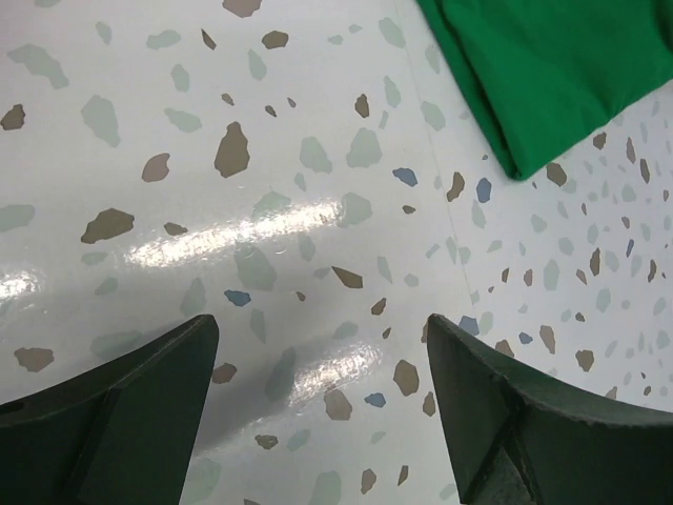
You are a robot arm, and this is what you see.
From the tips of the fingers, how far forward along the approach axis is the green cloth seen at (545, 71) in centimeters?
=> 18.2 centimetres
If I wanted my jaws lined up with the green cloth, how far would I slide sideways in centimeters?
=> Right 14.0 centimetres
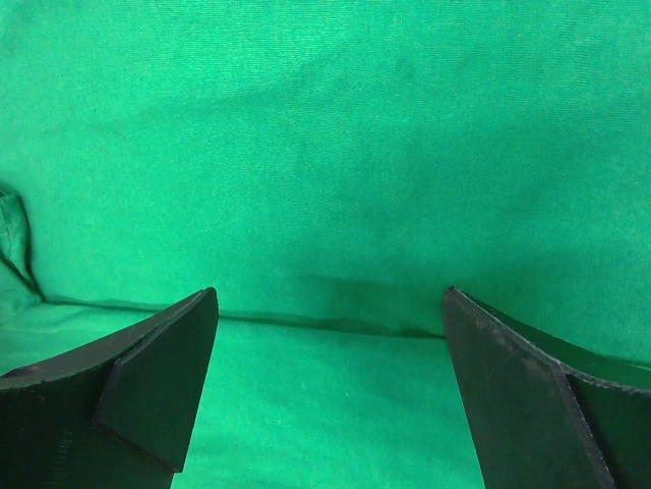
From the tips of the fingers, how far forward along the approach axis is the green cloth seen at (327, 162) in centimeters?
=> 3.8 centimetres
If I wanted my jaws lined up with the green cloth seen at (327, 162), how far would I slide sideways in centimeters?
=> Left 0.1 centimetres
